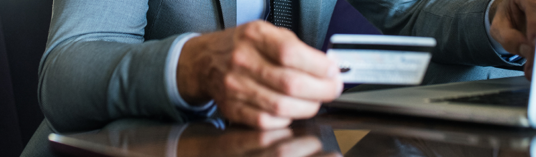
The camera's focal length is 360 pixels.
1. How far from the camera would you say the credit card @ (381, 59) is?
Options: 29 cm | 58 cm | 15 cm | 8 cm
29 cm
2. Can you estimate how long the credit card @ (381, 59) is?
Options: 12 cm | 8 cm
8 cm
